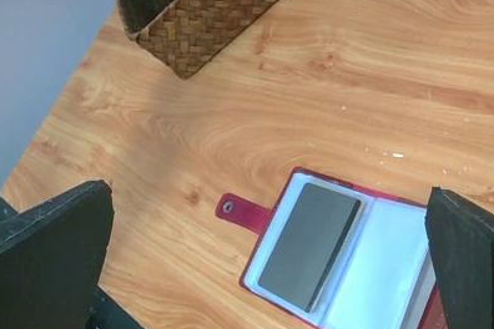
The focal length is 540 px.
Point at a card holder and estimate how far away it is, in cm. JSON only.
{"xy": [376, 312], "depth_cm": 32.9}
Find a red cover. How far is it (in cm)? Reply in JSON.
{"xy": [236, 209], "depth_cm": 44.7}
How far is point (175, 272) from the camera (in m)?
0.460
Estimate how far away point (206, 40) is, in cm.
54.9
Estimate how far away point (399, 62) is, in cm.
42.7
